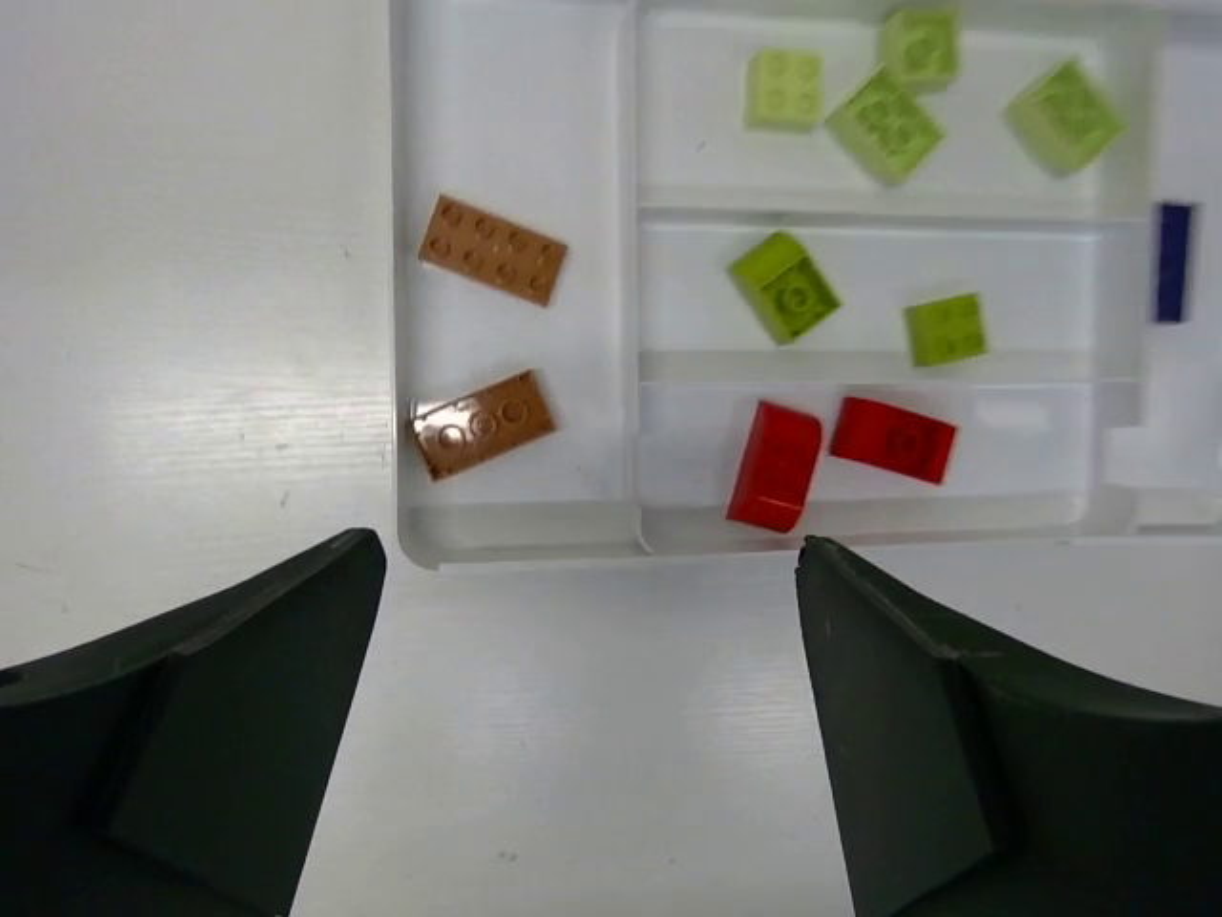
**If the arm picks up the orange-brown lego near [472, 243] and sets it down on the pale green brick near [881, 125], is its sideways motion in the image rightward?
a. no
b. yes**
b. yes

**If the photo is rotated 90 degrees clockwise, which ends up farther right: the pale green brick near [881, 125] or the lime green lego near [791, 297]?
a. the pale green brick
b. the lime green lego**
a. the pale green brick

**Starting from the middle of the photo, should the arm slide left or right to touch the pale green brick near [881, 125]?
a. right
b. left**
a. right

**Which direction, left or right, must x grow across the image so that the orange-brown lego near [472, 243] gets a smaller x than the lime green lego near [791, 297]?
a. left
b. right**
b. right

